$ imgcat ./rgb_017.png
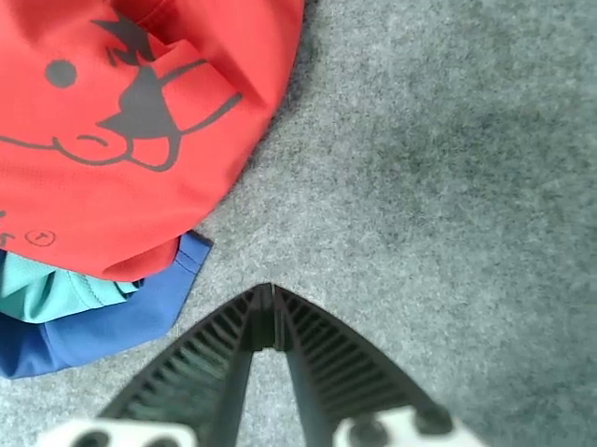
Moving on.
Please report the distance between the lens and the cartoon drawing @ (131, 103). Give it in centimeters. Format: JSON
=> {"value_cm": 14.7}
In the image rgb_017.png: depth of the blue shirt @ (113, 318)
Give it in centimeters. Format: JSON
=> {"value_cm": 22.6}
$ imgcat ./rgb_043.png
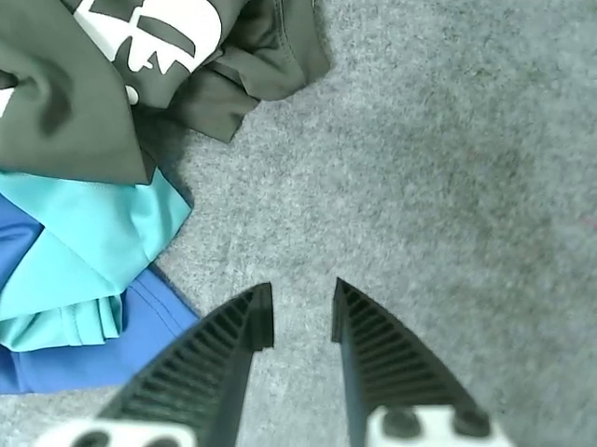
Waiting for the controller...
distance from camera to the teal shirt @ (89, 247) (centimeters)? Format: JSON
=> {"value_cm": 21.4}
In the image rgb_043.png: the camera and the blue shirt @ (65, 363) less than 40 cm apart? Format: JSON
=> {"value": true}
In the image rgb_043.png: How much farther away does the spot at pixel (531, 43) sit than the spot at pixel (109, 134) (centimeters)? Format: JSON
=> {"value_cm": 4.1}
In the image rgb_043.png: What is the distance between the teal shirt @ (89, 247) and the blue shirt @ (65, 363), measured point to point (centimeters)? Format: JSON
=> {"value_cm": 7.4}
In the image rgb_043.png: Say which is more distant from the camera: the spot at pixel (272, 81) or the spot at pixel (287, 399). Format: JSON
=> {"value": "spot at pixel (287, 399)"}
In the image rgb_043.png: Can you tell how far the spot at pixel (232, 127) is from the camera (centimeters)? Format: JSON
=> {"value_cm": 23.1}
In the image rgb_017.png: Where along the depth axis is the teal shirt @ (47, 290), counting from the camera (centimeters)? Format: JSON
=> {"value_cm": 21.5}
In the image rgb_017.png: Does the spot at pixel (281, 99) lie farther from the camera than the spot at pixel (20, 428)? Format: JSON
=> {"value": false}
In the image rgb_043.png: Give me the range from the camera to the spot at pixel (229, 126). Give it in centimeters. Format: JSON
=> {"value_cm": 23.1}
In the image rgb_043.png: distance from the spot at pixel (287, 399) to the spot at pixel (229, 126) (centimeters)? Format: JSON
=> {"value_cm": 16.1}
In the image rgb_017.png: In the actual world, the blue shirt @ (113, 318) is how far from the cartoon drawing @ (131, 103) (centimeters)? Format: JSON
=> {"value_cm": 12.8}
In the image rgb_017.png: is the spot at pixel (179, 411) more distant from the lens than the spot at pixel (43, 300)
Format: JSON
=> {"value": false}
